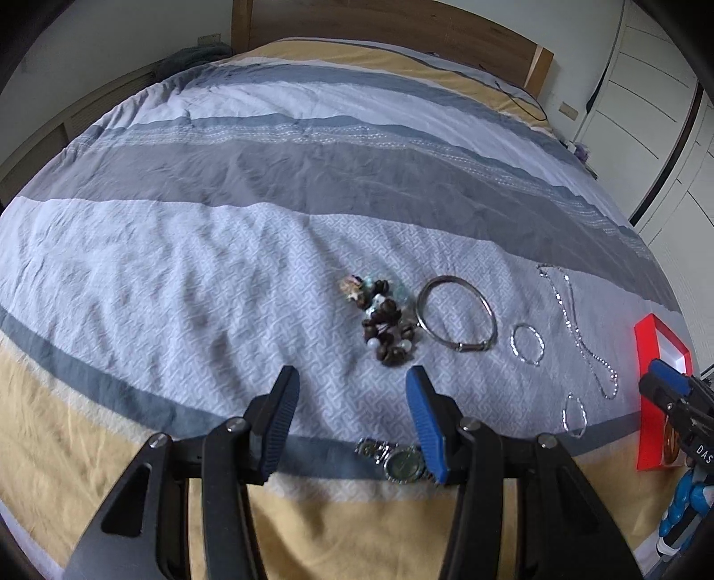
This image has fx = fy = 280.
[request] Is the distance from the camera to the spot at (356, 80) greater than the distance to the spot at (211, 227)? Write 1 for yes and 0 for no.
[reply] 1
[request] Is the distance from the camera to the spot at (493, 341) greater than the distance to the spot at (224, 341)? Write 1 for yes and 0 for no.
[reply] 1
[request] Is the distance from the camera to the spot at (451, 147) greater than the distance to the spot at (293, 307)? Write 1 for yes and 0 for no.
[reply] 1
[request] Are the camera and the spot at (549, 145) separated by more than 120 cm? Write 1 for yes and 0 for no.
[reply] 0
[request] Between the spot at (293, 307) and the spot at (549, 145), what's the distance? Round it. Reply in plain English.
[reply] The estimated distance from the spot at (549, 145) to the spot at (293, 307) is 110 cm.
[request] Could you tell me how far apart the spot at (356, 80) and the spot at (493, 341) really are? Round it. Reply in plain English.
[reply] Measured in 3D, the distance from the spot at (356, 80) to the spot at (493, 341) is 79 cm.
